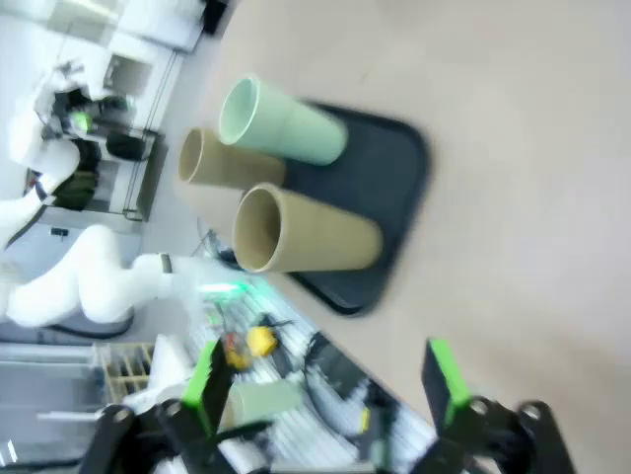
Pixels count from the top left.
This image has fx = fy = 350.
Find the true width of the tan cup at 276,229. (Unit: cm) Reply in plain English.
Probably around 7.4 cm.

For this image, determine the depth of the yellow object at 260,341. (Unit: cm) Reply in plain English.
Approximately 77.8 cm.

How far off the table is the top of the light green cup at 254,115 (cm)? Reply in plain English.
Its top is 16.1 cm up.

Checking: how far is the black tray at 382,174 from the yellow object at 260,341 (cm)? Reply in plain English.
It's about 50.5 cm.

